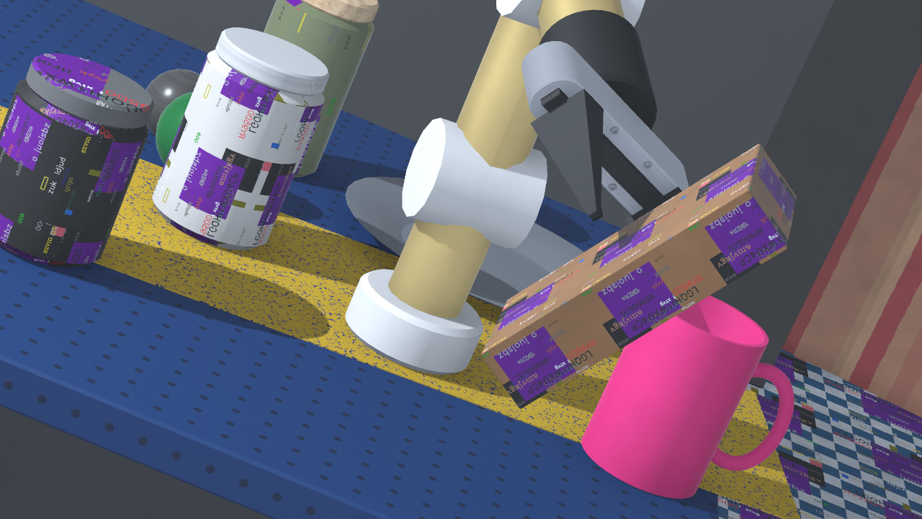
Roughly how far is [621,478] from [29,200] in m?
0.420

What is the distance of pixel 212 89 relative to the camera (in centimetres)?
169.8

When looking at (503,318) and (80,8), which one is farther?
(80,8)

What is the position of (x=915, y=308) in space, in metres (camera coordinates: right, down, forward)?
(0.860, 0.092, 4.743)

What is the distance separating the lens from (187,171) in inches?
67.42

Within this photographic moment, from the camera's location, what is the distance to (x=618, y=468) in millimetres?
1630

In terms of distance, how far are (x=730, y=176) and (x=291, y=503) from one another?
0.316 metres

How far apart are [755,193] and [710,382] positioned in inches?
12.52

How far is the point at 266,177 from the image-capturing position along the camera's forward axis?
5.617ft

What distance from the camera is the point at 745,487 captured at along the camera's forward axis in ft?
5.611

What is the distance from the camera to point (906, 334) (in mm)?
4758

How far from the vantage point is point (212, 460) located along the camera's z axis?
4.702ft

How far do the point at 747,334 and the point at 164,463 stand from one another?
429 millimetres

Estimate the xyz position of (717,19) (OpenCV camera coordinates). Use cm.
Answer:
(22.3, -20.8, 217.5)

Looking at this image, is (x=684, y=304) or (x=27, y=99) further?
(x=27, y=99)

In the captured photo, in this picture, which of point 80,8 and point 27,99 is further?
point 80,8

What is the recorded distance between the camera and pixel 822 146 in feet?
14.466
